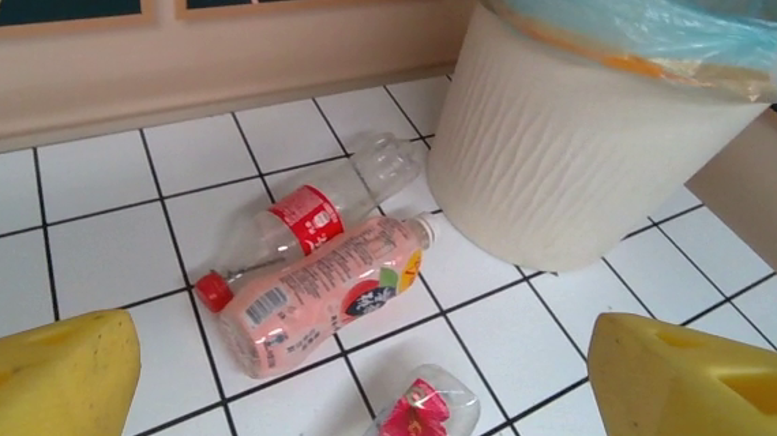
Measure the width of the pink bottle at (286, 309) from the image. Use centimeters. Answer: about 6.0 centimeters
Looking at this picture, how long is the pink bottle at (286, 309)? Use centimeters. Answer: about 19.3 centimeters
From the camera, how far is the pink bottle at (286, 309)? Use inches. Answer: about 15.3 inches
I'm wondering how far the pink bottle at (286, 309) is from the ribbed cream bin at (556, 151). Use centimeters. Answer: about 23.8 centimeters
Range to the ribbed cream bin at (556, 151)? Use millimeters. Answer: about 421 millimeters
